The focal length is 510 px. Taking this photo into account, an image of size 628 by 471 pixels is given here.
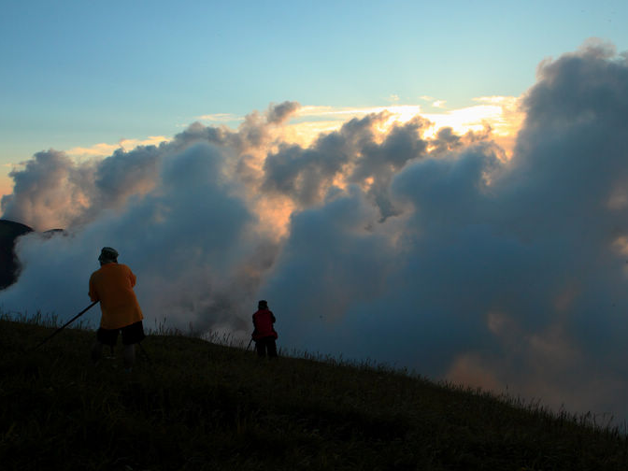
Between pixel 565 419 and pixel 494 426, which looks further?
pixel 565 419

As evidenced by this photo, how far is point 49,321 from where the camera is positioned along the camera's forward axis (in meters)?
11.7

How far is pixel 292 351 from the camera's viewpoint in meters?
15.7

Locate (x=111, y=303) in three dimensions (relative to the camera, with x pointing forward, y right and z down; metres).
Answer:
(7.47, -2.99, 1.00)

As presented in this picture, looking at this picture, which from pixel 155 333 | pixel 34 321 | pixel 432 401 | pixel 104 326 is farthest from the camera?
pixel 155 333

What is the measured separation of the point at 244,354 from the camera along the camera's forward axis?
1203cm

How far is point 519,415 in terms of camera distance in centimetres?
934

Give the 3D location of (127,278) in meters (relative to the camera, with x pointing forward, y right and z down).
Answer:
(7.57, -2.79, 0.64)

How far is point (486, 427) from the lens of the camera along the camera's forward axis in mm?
7477

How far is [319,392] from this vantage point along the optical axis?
25.7 feet

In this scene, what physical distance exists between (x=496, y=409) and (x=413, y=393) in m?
1.55

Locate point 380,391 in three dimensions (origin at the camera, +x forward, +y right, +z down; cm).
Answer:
(904, 118, 275)

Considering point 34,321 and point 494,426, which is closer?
point 494,426

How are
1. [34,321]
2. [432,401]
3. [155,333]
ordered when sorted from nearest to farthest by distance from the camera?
1. [432,401]
2. [34,321]
3. [155,333]

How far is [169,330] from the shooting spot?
576 inches

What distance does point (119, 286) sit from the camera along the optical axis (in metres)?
7.47

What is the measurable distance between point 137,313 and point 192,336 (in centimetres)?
698

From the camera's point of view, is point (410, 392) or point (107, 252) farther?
point (410, 392)

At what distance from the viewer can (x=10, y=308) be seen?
1200cm

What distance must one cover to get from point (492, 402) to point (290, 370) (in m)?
4.44

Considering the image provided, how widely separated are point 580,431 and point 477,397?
308cm

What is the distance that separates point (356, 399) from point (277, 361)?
13.7ft

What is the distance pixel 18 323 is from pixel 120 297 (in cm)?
445
